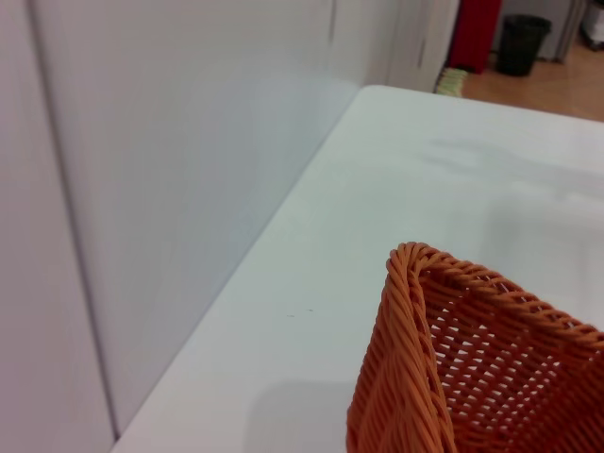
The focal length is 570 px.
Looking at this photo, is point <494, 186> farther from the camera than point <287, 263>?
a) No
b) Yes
b)
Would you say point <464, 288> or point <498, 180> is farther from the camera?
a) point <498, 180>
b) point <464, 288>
a)
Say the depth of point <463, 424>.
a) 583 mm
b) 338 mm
b)
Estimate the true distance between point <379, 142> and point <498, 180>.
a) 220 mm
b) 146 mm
b)
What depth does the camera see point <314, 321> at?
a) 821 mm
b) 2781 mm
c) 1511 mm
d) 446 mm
d)
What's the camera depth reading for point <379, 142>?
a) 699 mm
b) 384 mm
a)
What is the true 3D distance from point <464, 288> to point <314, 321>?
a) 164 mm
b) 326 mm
a)
